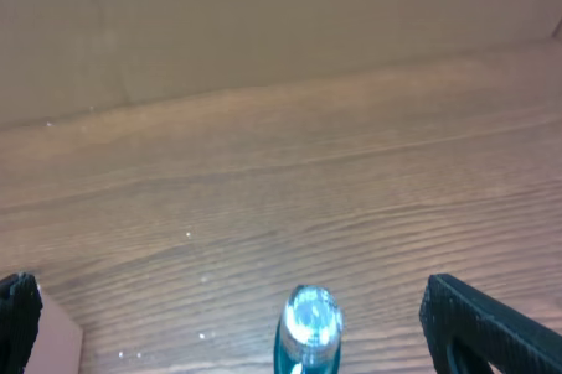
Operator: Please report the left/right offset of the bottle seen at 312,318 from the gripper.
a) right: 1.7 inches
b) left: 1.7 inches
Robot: a
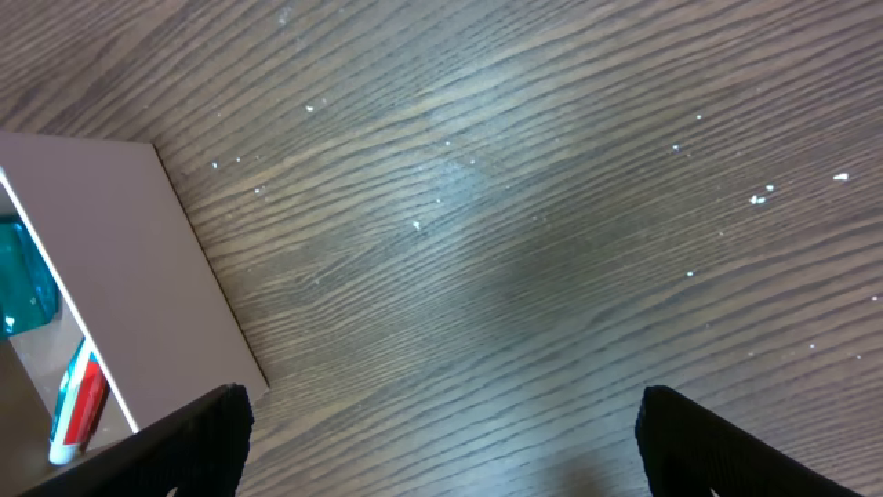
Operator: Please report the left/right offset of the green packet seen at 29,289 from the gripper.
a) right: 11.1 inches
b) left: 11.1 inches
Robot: b
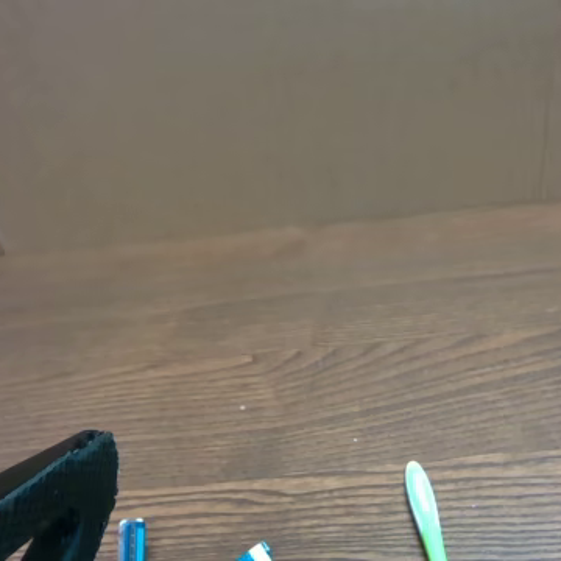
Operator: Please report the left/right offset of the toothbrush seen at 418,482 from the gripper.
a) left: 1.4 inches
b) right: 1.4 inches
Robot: b
